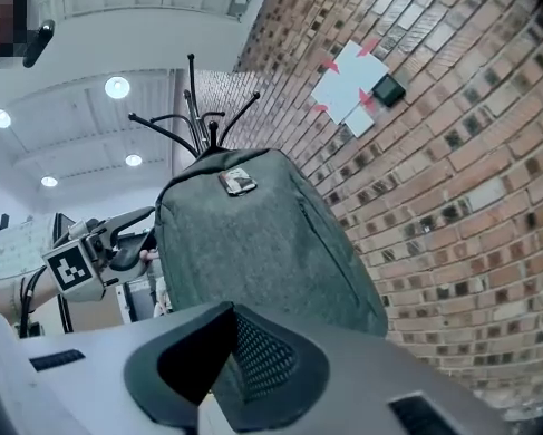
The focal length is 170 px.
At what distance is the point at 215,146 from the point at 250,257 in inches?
10.56

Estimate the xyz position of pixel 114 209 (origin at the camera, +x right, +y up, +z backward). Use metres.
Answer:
(-4.832, 0.291, -3.835)

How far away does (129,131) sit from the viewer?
11.483ft

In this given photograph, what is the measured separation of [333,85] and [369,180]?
0.40m

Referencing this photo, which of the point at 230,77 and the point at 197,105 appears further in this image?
the point at 197,105

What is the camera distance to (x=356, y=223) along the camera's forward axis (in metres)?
0.68

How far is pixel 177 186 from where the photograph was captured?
226 mm

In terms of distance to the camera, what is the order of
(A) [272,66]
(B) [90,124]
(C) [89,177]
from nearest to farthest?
(A) [272,66] → (B) [90,124] → (C) [89,177]

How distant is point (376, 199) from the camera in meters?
0.60

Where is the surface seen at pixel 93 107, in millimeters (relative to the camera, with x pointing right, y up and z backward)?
(-4233, 2868, -2273)

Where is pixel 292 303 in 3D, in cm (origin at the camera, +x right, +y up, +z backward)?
(2.5, -9.1, -16.9)

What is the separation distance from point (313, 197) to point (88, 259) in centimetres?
33.4

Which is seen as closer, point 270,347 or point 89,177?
point 270,347

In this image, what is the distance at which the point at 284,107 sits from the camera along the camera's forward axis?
0.83 m

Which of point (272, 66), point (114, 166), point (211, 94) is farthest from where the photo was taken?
point (114, 166)

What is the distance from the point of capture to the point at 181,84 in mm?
2465

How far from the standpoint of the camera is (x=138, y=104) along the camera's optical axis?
304.7cm

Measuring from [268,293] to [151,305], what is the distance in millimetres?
5574

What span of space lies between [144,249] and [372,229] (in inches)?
28.35

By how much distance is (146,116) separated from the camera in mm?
3491

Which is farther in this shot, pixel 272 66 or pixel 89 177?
pixel 89 177

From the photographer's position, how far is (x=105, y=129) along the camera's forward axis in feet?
9.84

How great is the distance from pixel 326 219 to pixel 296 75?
2.717ft
